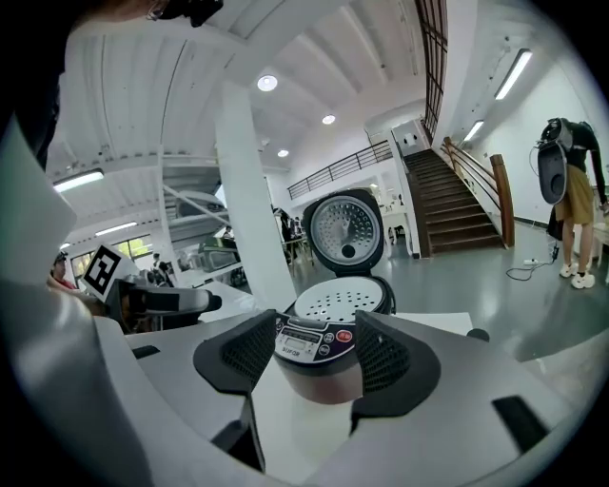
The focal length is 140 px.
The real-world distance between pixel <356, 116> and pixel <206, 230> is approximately 256.5 inches.
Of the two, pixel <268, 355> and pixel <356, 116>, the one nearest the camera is pixel <268, 355>.
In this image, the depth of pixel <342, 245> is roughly 18.8 inches.
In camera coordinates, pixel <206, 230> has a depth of 53.3 inches.
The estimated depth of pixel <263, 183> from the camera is 38.9 inches.
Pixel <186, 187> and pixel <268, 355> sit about 64.8 inches from each other.
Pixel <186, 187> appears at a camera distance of 41.8 inches.
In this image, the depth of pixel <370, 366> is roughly 2.6 inches.
